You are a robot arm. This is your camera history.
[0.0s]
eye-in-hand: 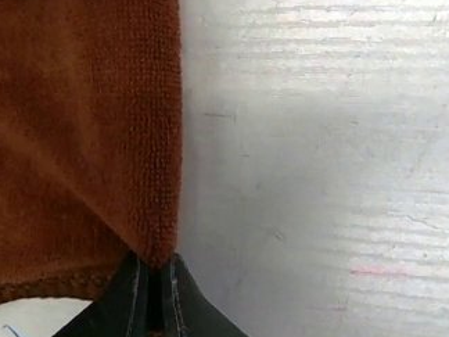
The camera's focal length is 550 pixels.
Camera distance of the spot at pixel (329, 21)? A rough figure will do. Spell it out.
fourteen centimetres
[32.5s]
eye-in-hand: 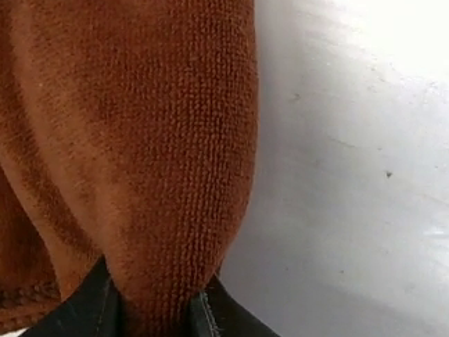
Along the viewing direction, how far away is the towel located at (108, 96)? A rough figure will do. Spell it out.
twelve centimetres
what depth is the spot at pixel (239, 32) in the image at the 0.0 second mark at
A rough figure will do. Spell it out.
fifteen centimetres
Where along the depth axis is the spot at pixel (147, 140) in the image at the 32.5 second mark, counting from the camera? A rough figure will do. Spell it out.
twelve centimetres
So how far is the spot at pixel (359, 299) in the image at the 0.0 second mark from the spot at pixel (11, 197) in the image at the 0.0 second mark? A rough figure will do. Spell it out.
ten centimetres
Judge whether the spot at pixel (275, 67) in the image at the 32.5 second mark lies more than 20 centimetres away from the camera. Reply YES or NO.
NO
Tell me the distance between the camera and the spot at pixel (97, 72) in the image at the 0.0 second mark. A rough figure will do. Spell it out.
fourteen centimetres
